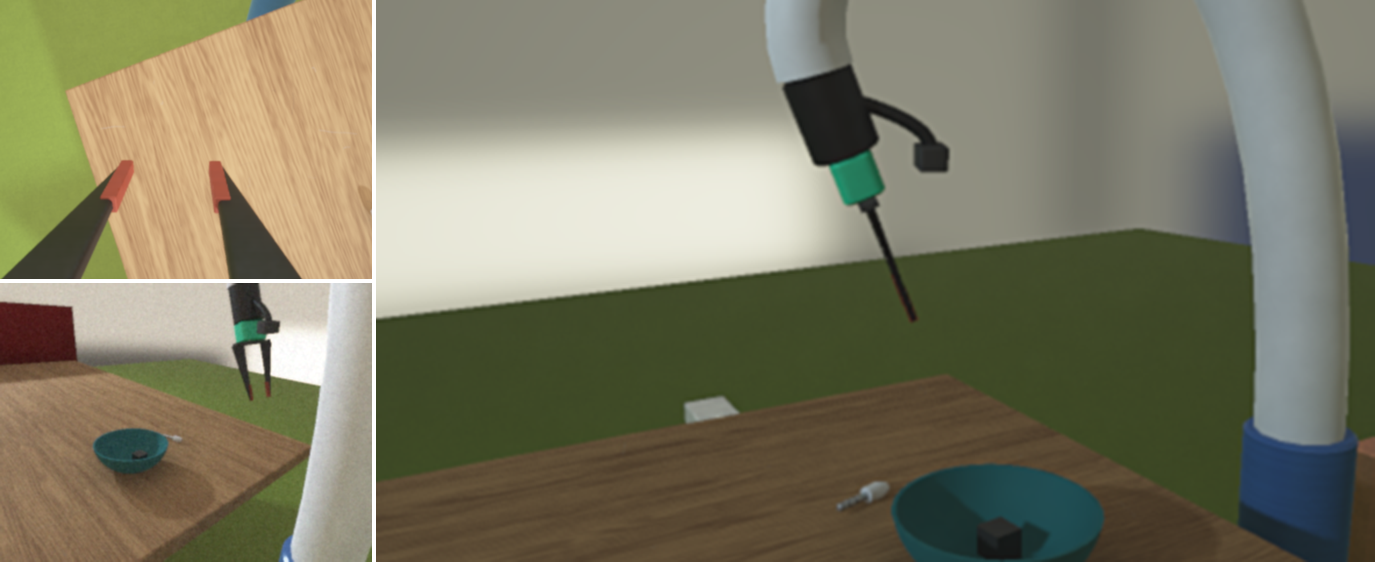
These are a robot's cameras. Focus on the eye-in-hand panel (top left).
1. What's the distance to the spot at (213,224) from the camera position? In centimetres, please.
Depth: 24.7 centimetres.
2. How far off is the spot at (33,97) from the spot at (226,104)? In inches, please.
Around 40.3 inches, point to point.
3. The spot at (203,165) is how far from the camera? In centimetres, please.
The spot at (203,165) sits about 24.7 centimetres away.
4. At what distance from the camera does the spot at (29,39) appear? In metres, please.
Looks like 1.020 metres.
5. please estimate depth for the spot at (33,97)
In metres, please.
The spot at (33,97) sits about 1.025 metres away.
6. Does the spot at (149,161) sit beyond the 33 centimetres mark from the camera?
No
